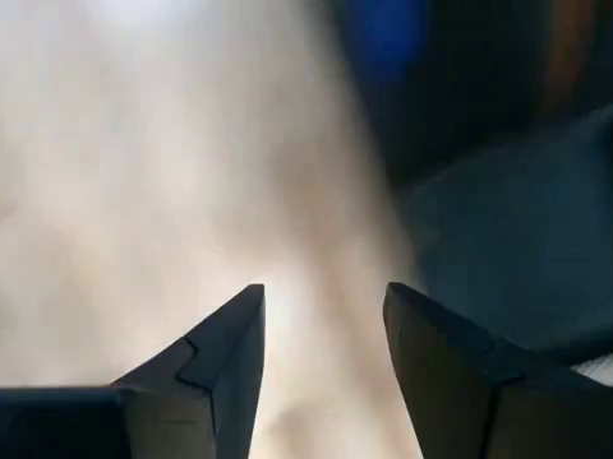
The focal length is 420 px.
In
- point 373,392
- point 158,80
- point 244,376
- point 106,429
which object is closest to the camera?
point 106,429

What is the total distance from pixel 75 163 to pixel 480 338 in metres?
0.165

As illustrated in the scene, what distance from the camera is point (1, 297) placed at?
0.579 ft

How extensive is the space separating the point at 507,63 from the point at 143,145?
0.484ft

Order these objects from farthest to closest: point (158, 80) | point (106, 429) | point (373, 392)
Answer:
point (373, 392) → point (158, 80) → point (106, 429)

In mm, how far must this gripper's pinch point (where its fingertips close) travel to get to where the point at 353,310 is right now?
74

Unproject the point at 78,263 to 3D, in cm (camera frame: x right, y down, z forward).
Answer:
(-9.8, 1.5, 17.5)

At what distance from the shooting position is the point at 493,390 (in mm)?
61

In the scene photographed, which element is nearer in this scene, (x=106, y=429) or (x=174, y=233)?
(x=106, y=429)

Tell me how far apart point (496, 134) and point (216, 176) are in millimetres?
114

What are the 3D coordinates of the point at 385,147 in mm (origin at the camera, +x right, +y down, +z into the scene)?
(32, -33, 171)

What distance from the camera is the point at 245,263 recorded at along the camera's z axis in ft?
0.580

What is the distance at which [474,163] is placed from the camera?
171mm

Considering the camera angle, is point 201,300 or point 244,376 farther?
point 201,300

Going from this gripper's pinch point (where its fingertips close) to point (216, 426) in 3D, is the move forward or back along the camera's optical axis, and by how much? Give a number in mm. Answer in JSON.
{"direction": "back", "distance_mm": 50}

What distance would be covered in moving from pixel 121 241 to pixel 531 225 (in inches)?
6.76

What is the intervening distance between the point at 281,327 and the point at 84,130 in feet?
0.382

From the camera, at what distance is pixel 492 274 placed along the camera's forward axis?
17.7 centimetres

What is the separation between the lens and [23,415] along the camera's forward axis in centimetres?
3.4

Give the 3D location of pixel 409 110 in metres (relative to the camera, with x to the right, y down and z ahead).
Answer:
(0.041, -0.048, 0.168)

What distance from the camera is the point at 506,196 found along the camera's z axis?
17.3cm

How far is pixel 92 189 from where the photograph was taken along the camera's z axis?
0.171 m

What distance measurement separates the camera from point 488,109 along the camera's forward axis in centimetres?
16.6

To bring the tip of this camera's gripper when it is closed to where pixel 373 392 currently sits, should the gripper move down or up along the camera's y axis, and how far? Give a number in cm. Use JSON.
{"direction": "down", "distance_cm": 5.4}

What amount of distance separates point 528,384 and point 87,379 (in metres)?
0.184

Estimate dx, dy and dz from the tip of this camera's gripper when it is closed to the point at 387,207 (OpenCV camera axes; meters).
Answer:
(0.027, -0.028, 0.065)

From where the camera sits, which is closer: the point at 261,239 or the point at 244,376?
the point at 244,376
